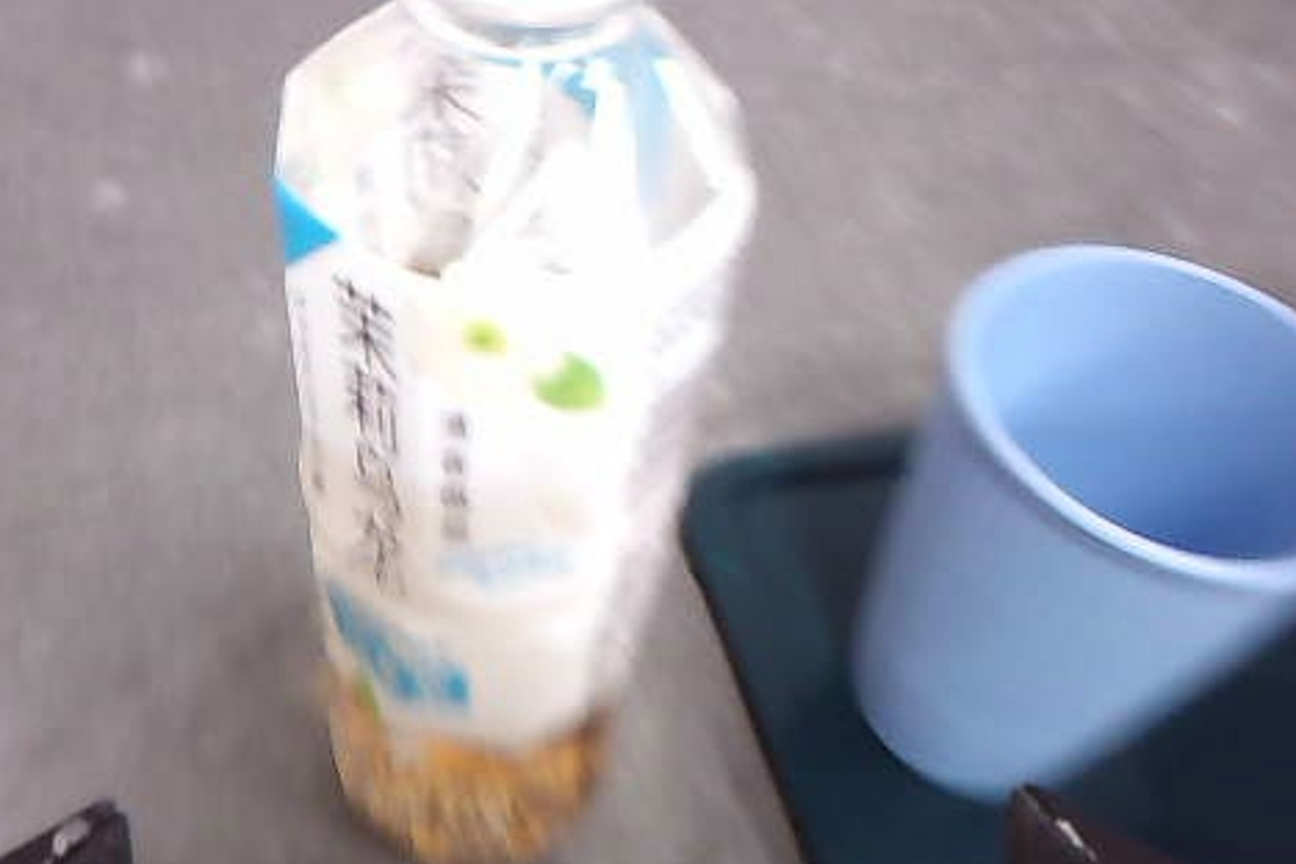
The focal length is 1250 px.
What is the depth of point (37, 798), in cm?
27.7
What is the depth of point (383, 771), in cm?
25.3
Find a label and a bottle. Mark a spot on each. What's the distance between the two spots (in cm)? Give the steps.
Label: pixel (491, 411), depth ≈ 15.9 cm
Bottle: pixel (516, 184), depth ≈ 14.7 cm
Offset in the image plane ≈ 2.6 cm
Depth offset = 15.9 - 14.7 = 1.2 cm
Distance = sqrt(offset in the image plane^2 + depth offset^2) = sqrt(2.6^2 + 1.2^2) = 2.9 cm
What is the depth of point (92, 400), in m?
0.34
